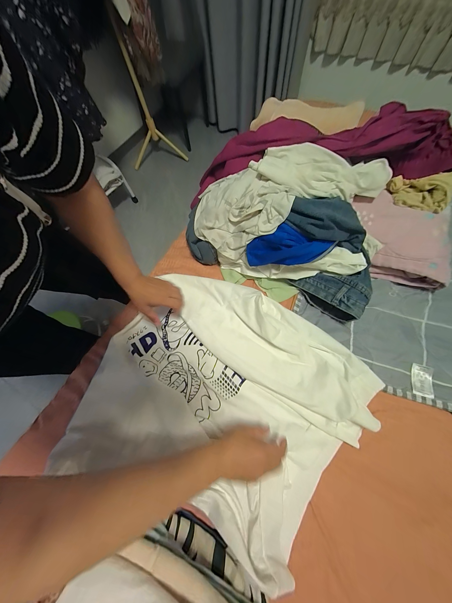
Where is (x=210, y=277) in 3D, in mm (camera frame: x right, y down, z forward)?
(-45, -71, 586)

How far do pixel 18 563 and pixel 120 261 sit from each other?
0.38 metres

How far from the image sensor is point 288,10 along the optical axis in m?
1.19

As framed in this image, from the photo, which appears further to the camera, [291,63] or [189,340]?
[291,63]

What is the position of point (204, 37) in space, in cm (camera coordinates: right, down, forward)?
(-15.0, -187.3, 141.1)

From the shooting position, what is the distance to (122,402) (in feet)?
1.58

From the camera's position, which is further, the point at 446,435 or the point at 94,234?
the point at 446,435

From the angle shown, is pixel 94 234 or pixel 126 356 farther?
pixel 126 356

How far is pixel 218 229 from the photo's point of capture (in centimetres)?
50.8

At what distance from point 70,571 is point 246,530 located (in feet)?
1.04

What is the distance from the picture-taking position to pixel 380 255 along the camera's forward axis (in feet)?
1.70

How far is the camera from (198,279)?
1.879 feet

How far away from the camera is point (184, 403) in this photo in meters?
0.44

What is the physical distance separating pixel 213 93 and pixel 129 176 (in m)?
0.99

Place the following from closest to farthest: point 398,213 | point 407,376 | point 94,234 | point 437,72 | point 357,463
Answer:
point 94,234 < point 357,463 < point 407,376 < point 398,213 < point 437,72

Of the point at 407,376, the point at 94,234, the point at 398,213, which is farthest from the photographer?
the point at 398,213

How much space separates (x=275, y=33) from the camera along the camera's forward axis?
1.40m

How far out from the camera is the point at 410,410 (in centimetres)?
43.8

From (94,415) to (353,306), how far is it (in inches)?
26.00

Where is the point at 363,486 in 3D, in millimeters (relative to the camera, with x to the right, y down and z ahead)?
(276, 370, 398)

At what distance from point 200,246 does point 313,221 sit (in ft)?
0.96

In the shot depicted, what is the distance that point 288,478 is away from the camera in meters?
0.40

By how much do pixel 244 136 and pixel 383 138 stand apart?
1.150 feet
